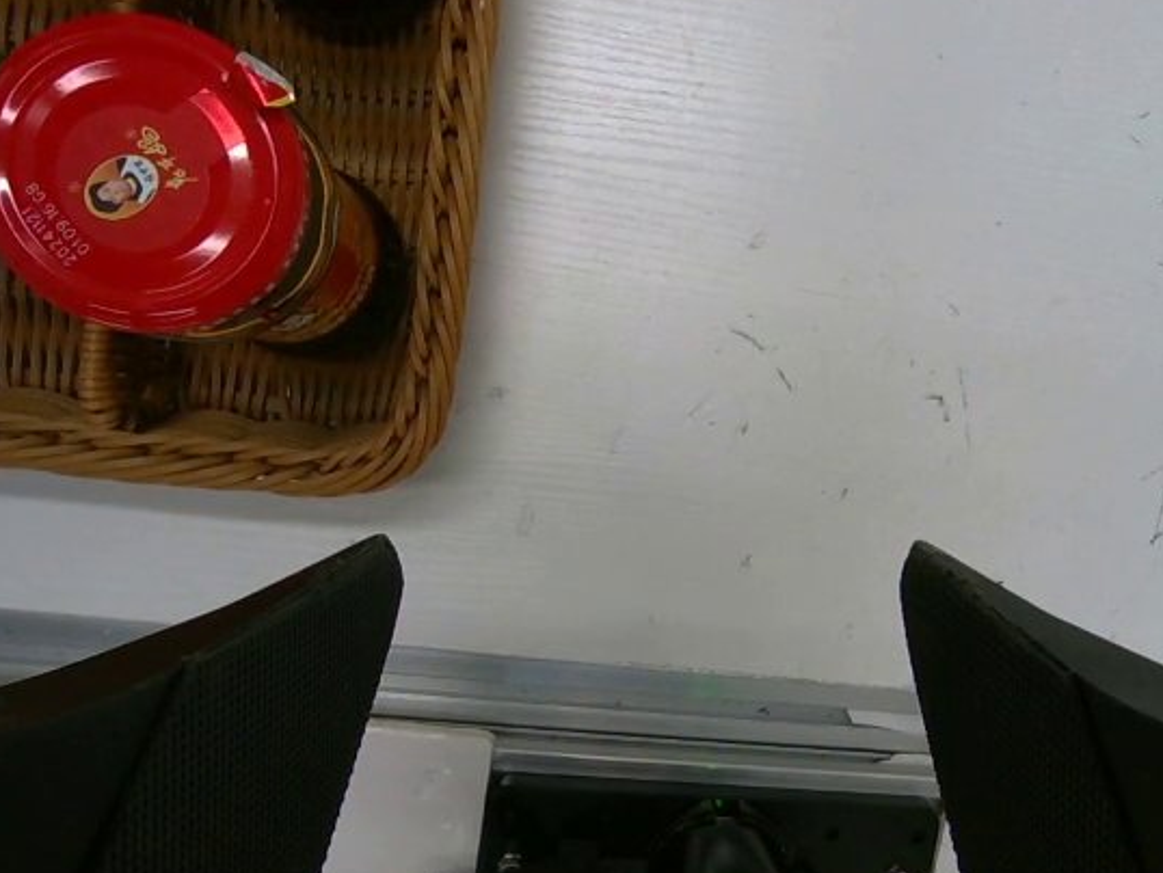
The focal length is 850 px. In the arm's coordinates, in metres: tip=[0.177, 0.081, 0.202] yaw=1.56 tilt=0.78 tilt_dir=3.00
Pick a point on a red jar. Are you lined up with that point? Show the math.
Red jar: at (171, 204)
Going straight down, the gripper lands at: (609, 449)
Error right in the image ≈ -0.096 m
Error up in the image ≈ 0.067 m
Image right, in the arm's axes = (cos(yaw), sin(yaw)) = (cos(1.56), sin(1.56)) = (0.011, 1.000)
Image up, in the arm's axes = (-sin(yaw), cos(yaw)) = (-1.000, 0.011)
Move = error right × image right + error up × image up = -0.096 × (0.011, 1.000) + 0.067 × (-1.000, 0.011) = (-0.068, -0.095) m
Target = tip + move = (0.177, 0.081) + (-0.068, -0.095) = (0.109, -0.014) m
Distance to move = √((-0.068)² + (-0.095)²) = 0.117 m
Lined up (within 0.02 m)? 0.117 ≥ 0.02, so no
